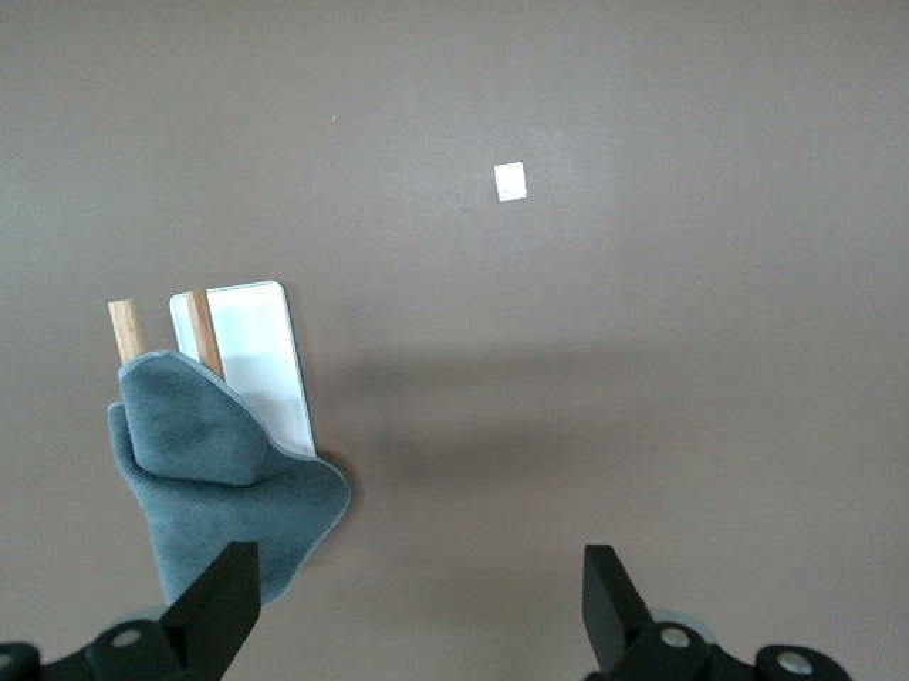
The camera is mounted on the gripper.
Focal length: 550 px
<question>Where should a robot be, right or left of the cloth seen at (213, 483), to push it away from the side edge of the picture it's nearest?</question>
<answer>Left</answer>
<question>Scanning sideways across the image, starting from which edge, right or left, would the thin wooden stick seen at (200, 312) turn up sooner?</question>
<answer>Left</answer>
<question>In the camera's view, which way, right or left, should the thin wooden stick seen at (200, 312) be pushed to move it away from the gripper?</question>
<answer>Left</answer>
